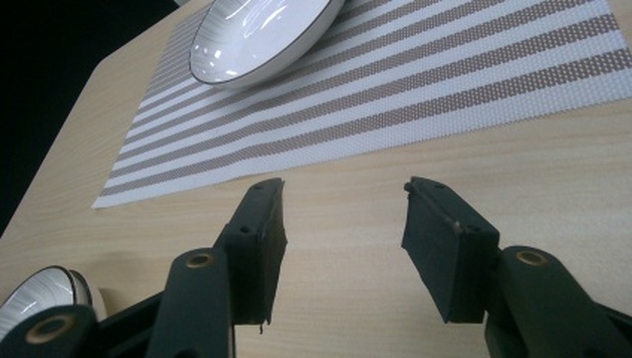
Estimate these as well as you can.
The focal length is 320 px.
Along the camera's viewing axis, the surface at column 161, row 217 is 28.2 cm out.
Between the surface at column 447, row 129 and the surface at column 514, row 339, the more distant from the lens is the surface at column 447, row 129.
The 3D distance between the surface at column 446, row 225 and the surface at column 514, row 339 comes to 2.6 cm.
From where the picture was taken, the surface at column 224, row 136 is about 28.0 cm away.
